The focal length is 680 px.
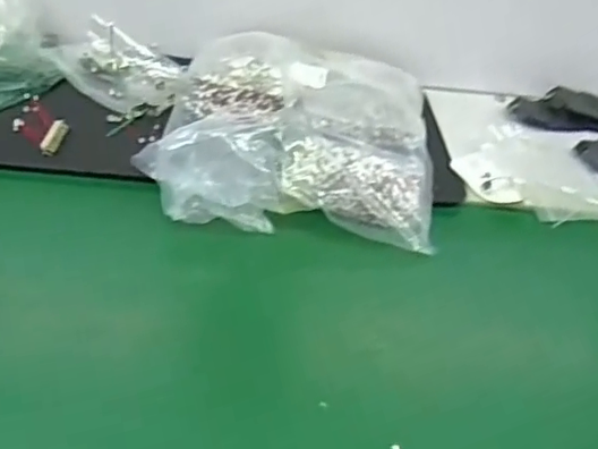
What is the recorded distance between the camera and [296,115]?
740 mm

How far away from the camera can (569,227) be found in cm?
78.2

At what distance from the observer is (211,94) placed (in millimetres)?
842

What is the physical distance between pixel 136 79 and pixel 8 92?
0.168 meters

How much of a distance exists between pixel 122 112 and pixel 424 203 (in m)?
0.390

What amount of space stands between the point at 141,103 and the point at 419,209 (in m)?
0.381

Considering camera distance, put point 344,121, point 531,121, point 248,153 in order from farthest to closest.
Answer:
point 531,121 > point 344,121 > point 248,153

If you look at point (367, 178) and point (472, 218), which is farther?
point (472, 218)

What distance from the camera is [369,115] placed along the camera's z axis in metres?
0.779

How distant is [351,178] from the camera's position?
0.703 metres

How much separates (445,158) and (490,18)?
1001 millimetres

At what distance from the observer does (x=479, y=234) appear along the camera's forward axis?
80.7 centimetres

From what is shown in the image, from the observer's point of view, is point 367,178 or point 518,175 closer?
point 367,178

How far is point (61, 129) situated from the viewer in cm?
76.4

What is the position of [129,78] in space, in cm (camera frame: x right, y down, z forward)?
(-23.1, -19.9, 91.9)

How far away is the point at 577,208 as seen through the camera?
76.0 centimetres

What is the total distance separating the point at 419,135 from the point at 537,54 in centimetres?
103.1

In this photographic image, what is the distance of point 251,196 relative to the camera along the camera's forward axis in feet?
2.311

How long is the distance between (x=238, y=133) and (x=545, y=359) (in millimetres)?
483

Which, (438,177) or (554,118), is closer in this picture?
(438,177)

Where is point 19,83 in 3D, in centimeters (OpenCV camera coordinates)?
(-35.0, -17.7, 83.8)

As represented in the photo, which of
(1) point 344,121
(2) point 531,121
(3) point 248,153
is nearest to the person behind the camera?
(3) point 248,153

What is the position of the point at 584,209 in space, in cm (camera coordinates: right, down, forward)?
(31.5, -1.7, 76.1)
